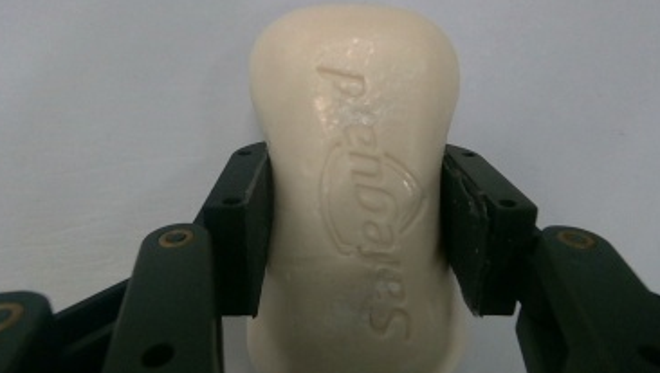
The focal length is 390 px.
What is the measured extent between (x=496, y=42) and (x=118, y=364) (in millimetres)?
125

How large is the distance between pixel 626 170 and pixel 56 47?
0.173m

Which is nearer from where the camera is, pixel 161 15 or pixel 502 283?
pixel 502 283

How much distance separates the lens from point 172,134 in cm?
10.9

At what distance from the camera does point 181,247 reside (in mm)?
67

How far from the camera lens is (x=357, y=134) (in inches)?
2.92

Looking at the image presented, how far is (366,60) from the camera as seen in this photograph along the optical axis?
7.5 centimetres

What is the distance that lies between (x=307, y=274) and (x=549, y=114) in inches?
3.70

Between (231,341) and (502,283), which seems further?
(231,341)

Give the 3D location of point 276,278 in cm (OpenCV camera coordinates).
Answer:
(-1.0, 1.8, 7.7)

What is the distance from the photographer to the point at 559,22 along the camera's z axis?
12.3 centimetres

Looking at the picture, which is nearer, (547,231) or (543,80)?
(547,231)

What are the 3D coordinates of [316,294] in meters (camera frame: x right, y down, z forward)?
(-0.003, 0.020, 0.074)

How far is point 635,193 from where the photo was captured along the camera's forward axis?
122 mm

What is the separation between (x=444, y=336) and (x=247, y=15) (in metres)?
0.098

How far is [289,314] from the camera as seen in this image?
7.5 centimetres

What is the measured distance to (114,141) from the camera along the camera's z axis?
107mm

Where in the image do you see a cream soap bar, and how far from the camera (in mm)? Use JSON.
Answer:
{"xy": [357, 193], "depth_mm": 74}
